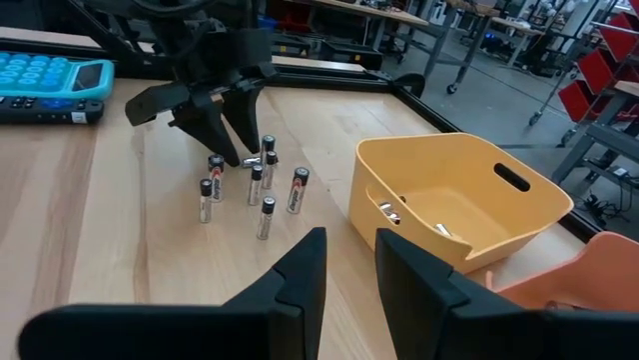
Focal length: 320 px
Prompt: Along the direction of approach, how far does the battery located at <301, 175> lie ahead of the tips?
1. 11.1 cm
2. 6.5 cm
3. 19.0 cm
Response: 3.

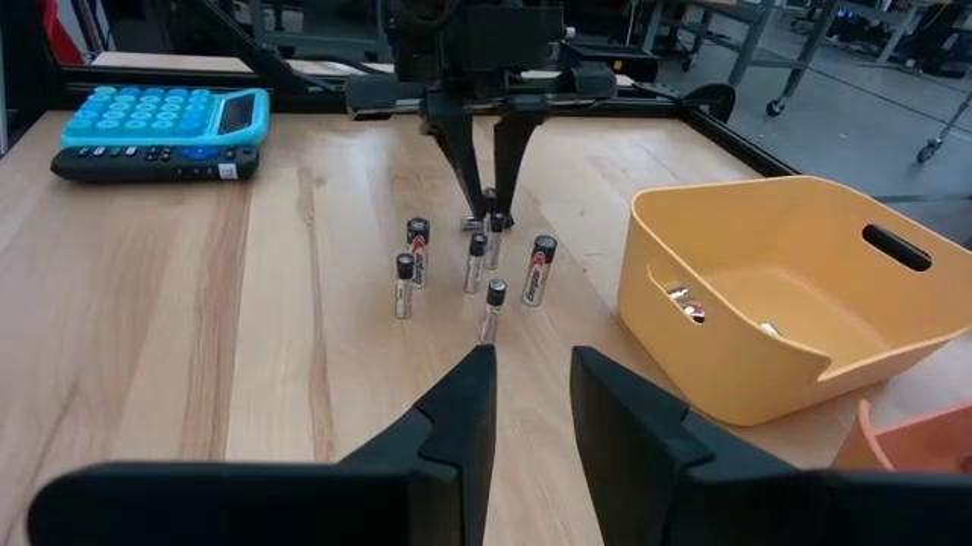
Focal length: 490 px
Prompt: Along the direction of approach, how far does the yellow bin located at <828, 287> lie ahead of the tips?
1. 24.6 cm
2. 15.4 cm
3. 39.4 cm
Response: 1.

